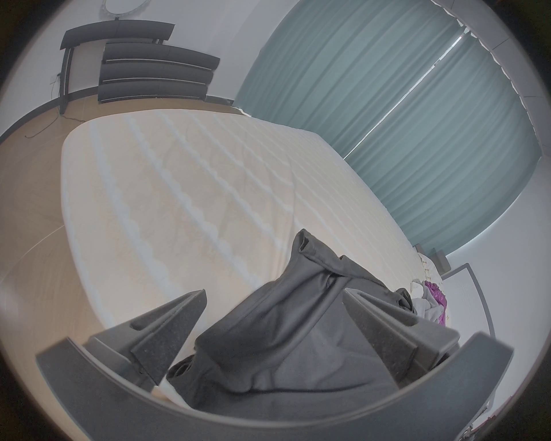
Next: point (205, 337) or point (352, 109), which is closer to the camera?
A) point (352, 109)
B) point (205, 337)
-> B
Next: point (309, 105) or point (159, 243), which is closer to the camera?
A) point (159, 243)
B) point (309, 105)
-> A
Next: point (283, 124) or point (313, 149), which is closer to the camera?
A) point (313, 149)
B) point (283, 124)
-> A
How far are point (352, 109) and point (159, 243) from each other?
A) 94.9 inches
B) 67.3 inches
-> B
How far away from the viewer does point (138, 220) sit?
A) 1.6 inches
B) 2.9 inches
C) 5.3 inches
-> C
What is the distance between point (313, 149) and point (205, 337), measured point to point?
A) 17.5 inches
B) 32.8 inches
C) 114.7 inches
D) 61.3 inches
-> B
